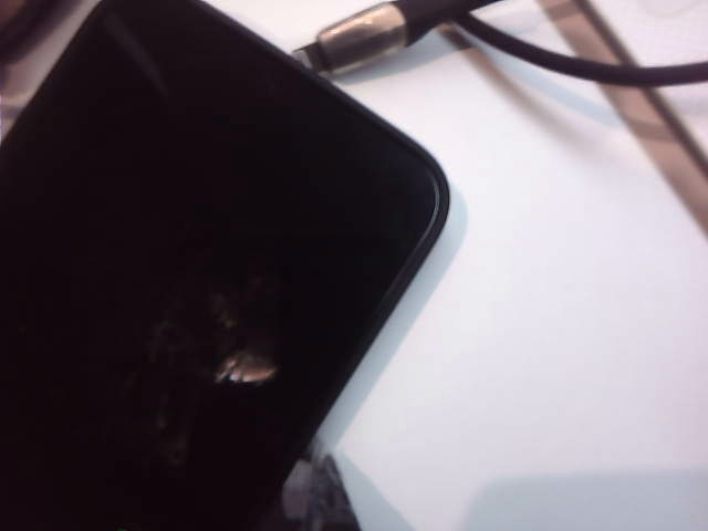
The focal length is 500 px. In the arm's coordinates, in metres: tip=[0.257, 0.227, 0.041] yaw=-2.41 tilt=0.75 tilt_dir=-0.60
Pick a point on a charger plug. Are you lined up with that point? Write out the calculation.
Charger plug: pixel (361, 38)
Where the gripper would land, going straight down: (330, 449)
Gap right in the image ≈ 0.007 m
Gap up in the image ≈ 0.088 m
Image right, in the arm's axes = (cos(yaw), sin(yaw)) = (cos(-2.41), sin(-2.41)) = (-0.744, -0.668)
Image up, in the arm's axes = (-sin(yaw), cos(yaw)) = (0.668, -0.744)
Move = gap right × image right + gap up × image up = 0.007 × (-0.744, -0.668) + 0.088 × (0.668, -0.744) = (0.054, -0.070) m
Goal = tip + move = (0.257, 0.227) + (0.054, -0.070) = (0.311, 0.157) m
Length of the move = √(0.054² + (-0.070)²) = 0.088 m
Lined up (within 0.02 m)? 0.088 ≥ 0.02, so no
